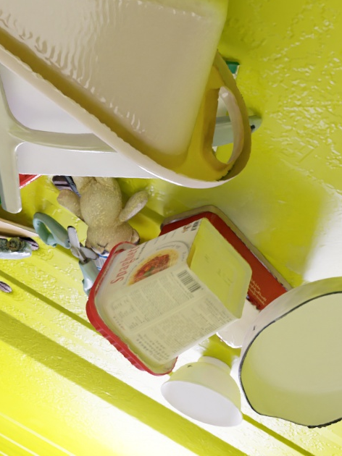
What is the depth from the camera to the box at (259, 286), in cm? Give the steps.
Edge pixels: (166, 218), (256, 317)
Actual size across the line of sight ≈ 14.7 cm
Size in pixels = √((256 - 166)² + (317 - 218)²) = 134 px
Focal length ≈ 660 px
Depth = focal length × actual size / size in pixels = 660 × 14.7 / 134 = 72.4 cm
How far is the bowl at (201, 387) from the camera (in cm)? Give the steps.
Edge pixels: (161, 391), (240, 391)
Actual size across the line of sight ≈ 11.1 cm
Size in pixels = 240 - 161 = 79 px
Depth = focal length × actual size / size in pixels = 660 × 11.1 / 79 = 92.7 cm
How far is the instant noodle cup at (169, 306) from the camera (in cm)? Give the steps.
Edge pixels: (106, 339), (229, 243)
Actual size across the line of sight ≈ 15.0 cm
Size in pixels = √((229 - 106)² + (339 - 243)²) = 156 px
Depth = focal length × actual size / size in pixels = 660 × 15.0 / 156 = 63.5 cm
